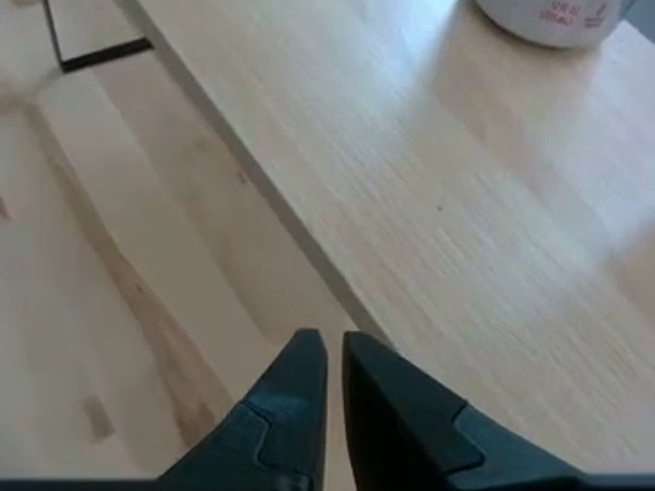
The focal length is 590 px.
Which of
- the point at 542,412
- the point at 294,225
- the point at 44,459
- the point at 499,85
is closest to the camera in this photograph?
the point at 542,412

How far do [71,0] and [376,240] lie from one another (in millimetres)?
370

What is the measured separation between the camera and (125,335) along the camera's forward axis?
29.7cm

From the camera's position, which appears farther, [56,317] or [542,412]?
[56,317]

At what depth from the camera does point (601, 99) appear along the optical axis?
23.8cm

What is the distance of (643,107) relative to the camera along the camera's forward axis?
24.0cm

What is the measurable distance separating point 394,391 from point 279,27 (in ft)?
0.599

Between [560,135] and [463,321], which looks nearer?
[463,321]

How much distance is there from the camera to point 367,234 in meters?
0.181

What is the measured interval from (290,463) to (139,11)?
8.23 inches

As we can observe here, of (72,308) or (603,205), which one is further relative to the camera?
(72,308)

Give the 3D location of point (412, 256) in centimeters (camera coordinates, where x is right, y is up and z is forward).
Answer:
(2.5, -0.3, 17.9)

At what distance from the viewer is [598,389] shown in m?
0.166

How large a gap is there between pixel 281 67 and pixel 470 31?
86 millimetres

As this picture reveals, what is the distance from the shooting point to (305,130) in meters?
0.200

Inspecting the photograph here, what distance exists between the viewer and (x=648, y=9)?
2.202 m

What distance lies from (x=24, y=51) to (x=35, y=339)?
21.8 centimetres

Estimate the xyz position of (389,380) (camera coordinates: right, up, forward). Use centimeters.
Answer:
(0.9, -1.9, 8.3)

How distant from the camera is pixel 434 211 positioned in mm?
190

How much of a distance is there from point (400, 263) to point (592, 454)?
0.235ft

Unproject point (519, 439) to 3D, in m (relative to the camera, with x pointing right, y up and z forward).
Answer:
(0.022, -0.022, 0.067)

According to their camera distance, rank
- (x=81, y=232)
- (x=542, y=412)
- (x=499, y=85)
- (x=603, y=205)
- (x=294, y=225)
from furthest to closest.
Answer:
(x=81, y=232)
(x=499, y=85)
(x=603, y=205)
(x=294, y=225)
(x=542, y=412)

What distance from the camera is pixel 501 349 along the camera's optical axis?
167mm
